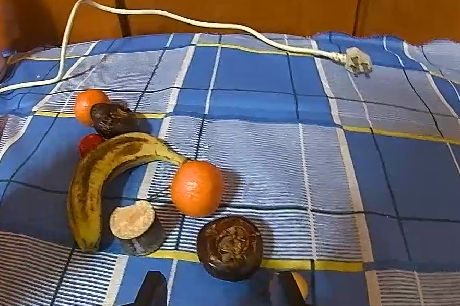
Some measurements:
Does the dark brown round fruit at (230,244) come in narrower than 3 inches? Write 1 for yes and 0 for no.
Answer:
1
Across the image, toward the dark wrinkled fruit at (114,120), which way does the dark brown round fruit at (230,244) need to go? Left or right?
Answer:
left
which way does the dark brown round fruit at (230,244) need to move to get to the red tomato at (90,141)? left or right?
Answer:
left
